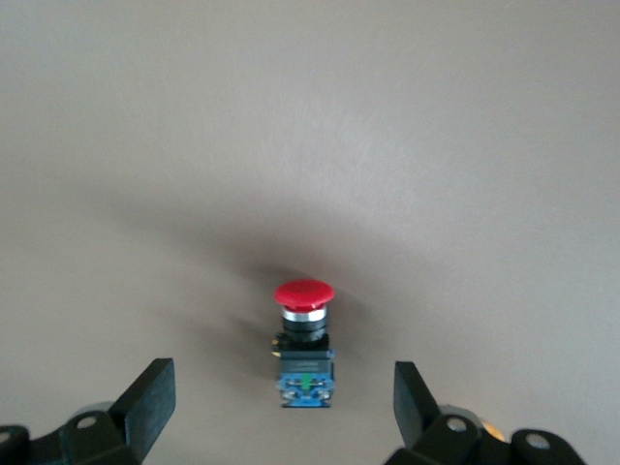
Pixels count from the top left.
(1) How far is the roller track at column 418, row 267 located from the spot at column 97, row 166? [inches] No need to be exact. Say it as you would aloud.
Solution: not in frame
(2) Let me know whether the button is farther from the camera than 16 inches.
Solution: no
